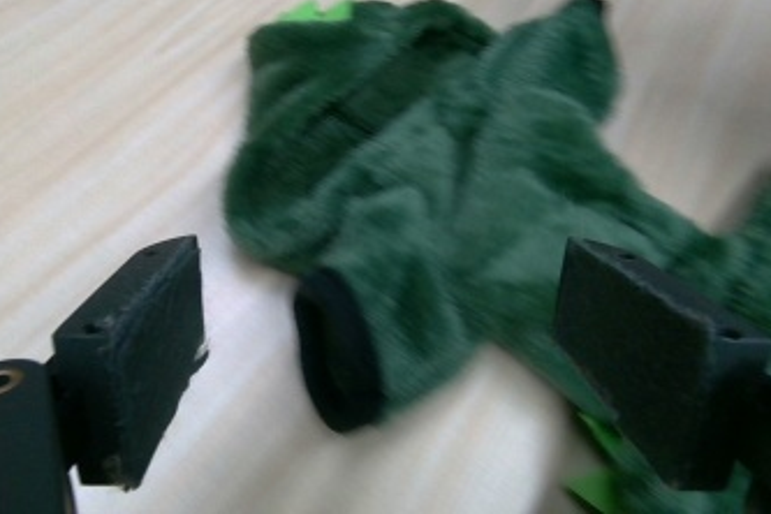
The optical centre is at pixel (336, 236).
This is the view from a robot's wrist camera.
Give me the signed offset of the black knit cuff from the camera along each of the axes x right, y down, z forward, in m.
[0.002, 0.039, 0.146]

